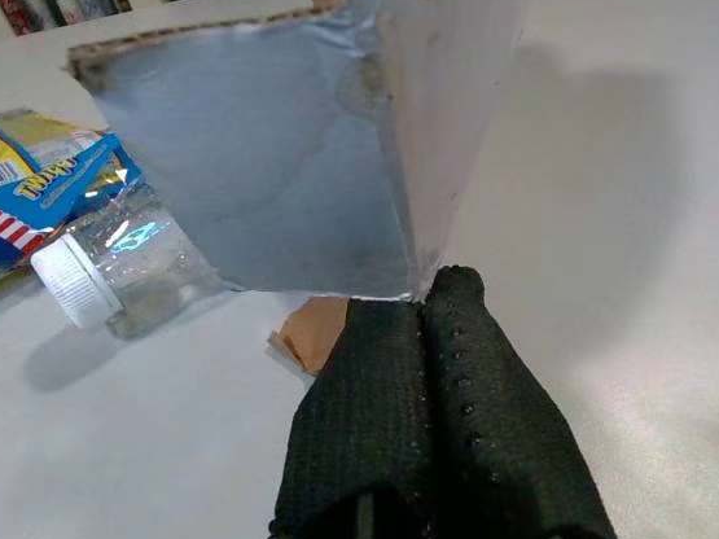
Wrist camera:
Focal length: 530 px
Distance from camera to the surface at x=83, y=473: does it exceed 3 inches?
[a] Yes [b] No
[a]

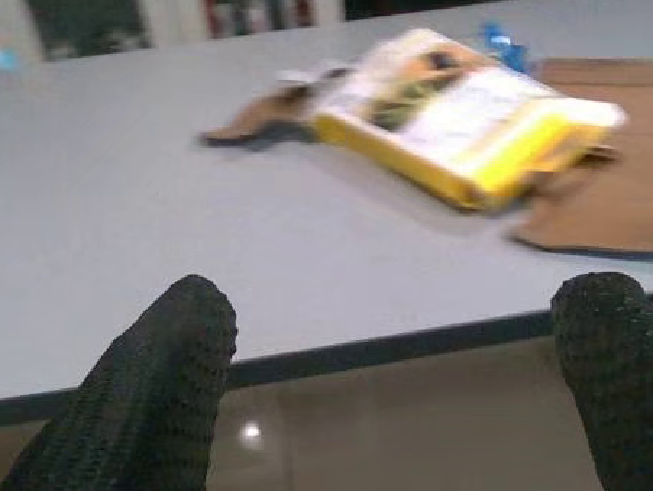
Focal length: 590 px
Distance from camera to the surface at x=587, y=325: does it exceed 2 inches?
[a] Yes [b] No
[a]

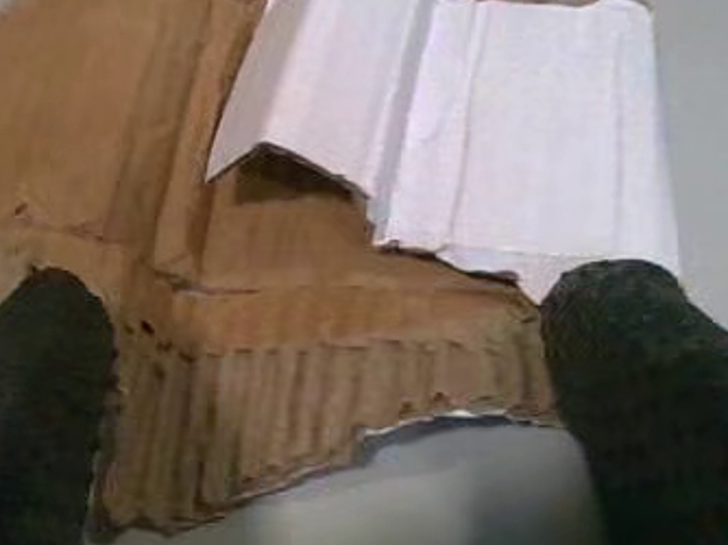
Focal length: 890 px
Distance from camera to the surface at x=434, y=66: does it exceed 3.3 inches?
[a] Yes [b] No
[a]

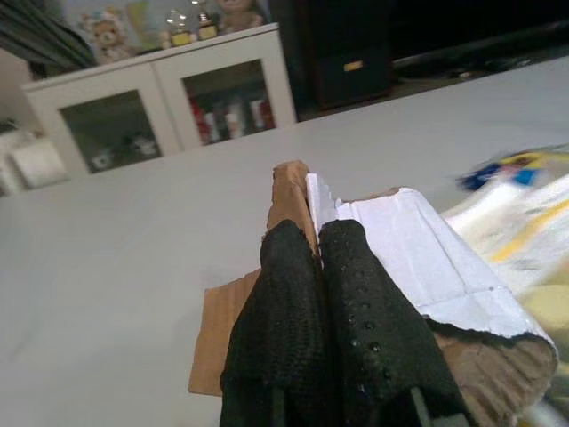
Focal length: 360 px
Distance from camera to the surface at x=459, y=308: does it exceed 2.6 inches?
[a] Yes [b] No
[a]

